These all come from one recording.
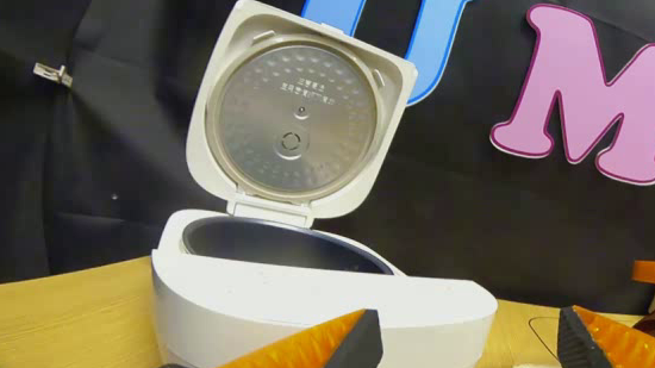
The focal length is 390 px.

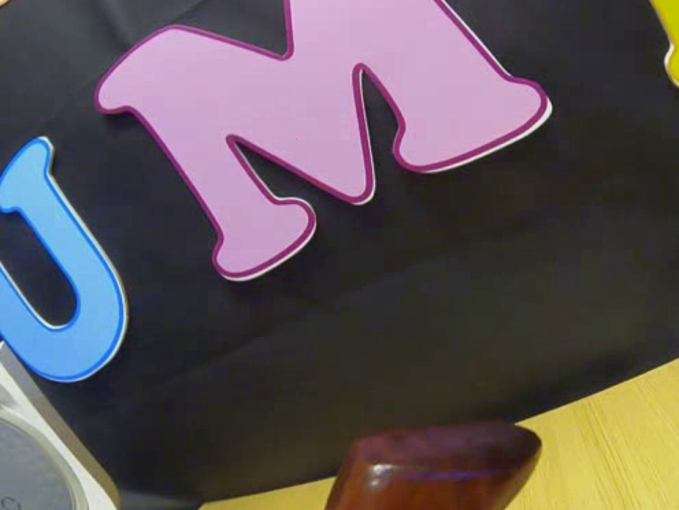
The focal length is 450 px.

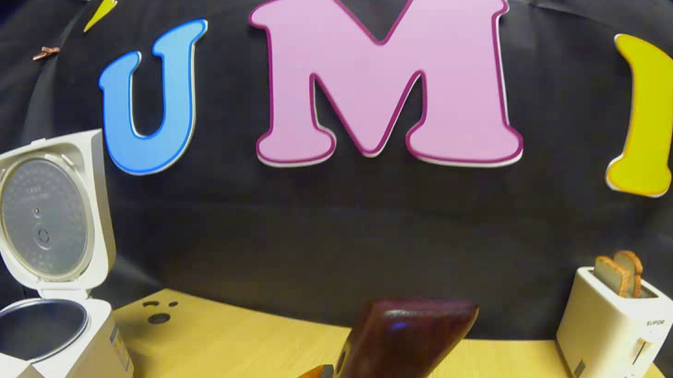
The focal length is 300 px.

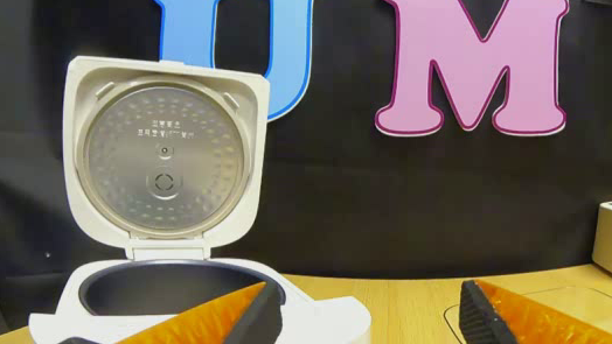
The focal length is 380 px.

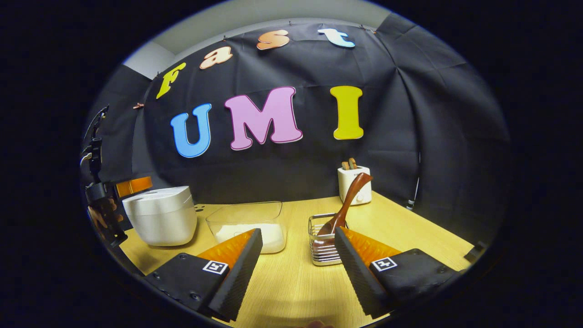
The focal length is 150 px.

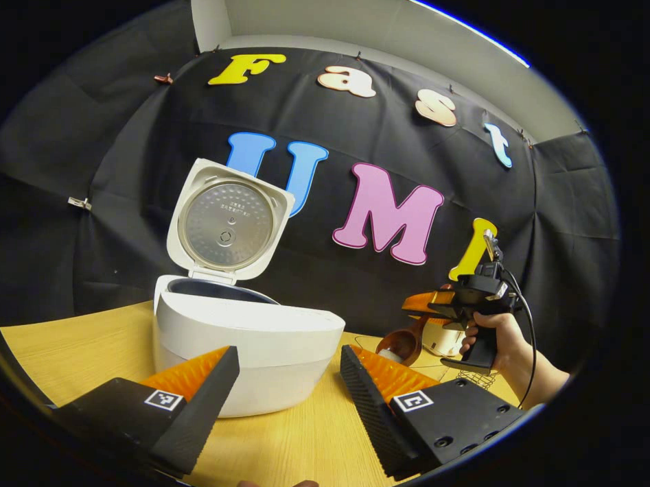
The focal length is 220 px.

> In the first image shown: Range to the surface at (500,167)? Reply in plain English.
The surface at (500,167) lies at roughly 607mm from the camera.
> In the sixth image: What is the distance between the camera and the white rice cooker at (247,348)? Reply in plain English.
The depth at the white rice cooker at (247,348) is 165mm.
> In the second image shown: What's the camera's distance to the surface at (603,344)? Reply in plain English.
The depth at the surface at (603,344) is 429mm.
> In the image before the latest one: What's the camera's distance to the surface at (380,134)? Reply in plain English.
By my estimate, the surface at (380,134) is 634mm from the camera.
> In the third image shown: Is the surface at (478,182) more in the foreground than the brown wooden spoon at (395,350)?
no
